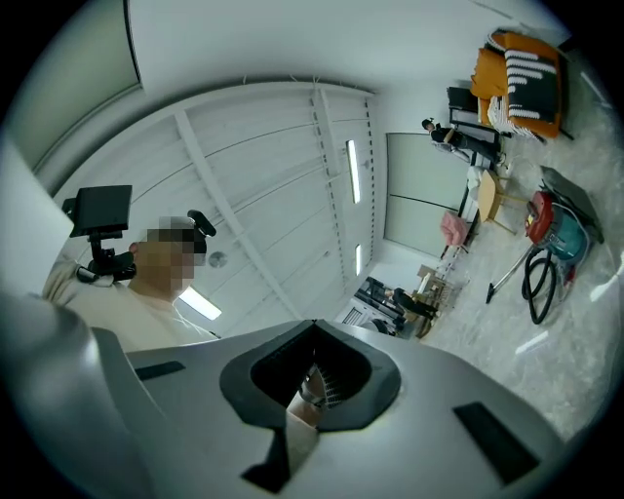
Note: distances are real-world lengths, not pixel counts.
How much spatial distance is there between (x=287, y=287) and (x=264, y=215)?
1503 millimetres

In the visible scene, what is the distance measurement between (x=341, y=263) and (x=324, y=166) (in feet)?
8.529

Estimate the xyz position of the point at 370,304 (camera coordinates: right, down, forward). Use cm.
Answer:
(336.2, 305.2, 785.3)

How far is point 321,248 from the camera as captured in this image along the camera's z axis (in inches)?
125.50

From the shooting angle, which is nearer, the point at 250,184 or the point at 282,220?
the point at 250,184

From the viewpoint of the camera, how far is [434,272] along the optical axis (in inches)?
155.19

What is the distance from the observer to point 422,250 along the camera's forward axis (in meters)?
4.262

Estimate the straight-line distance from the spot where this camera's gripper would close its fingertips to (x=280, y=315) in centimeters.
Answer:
321.8

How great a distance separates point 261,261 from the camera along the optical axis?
6.547 ft

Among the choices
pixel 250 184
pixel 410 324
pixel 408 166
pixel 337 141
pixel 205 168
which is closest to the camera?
pixel 205 168

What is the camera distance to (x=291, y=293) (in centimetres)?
298.2

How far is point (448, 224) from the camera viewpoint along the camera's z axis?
2956 mm

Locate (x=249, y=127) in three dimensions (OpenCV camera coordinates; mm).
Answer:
(-746, -1472, 1372)

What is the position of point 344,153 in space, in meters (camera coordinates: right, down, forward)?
(0.662, -1.986, 2.650)

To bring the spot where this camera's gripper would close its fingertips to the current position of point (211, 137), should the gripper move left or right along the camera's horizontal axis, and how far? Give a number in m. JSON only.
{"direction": "left", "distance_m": 1.061}

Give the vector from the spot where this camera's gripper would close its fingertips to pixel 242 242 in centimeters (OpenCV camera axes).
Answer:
(-83.2, -16.1, 157.6)

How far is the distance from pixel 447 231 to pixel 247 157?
4.593m

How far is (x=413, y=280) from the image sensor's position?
5027 millimetres

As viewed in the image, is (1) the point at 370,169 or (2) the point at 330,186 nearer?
(2) the point at 330,186

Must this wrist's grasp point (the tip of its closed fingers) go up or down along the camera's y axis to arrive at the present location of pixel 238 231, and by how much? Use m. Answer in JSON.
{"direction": "up", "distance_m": 0.282}

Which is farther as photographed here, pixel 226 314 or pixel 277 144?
pixel 226 314

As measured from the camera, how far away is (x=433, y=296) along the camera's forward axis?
3.301 meters

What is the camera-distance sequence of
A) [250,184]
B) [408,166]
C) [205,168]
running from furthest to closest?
[408,166] > [250,184] > [205,168]

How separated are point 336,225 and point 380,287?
201.28 inches

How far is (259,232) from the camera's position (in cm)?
203.2

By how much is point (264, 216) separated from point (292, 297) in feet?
6.068

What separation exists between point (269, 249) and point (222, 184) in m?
1.149
